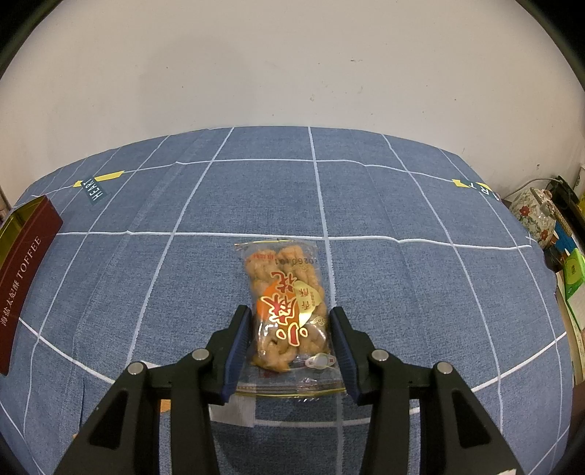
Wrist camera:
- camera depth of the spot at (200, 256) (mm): 155
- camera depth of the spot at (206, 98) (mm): 286
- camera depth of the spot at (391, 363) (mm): 69
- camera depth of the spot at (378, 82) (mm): 256
